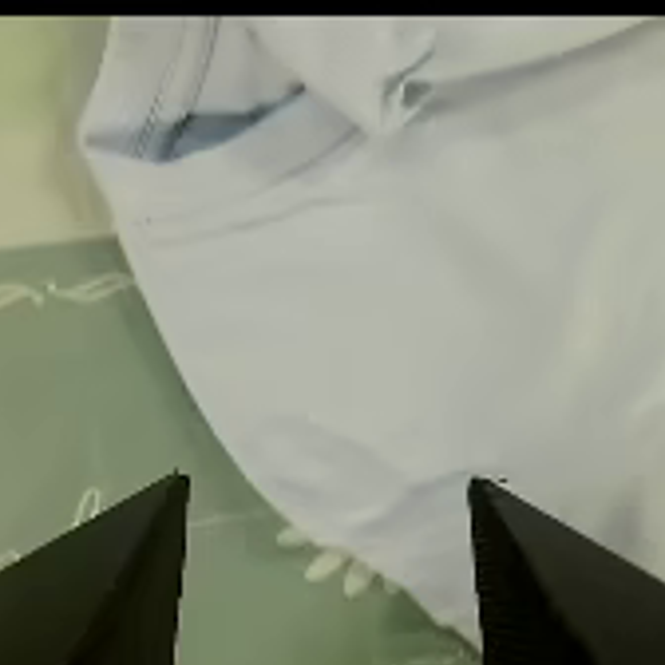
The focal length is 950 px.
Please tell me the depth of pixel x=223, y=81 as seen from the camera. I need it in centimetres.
31.0 cm.

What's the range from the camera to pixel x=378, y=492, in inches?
16.0 in.

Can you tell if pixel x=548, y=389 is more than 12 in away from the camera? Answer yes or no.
Yes.

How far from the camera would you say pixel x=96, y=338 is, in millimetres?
340 mm.

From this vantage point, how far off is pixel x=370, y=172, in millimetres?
338 mm.

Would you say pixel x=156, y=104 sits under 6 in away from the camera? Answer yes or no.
No.

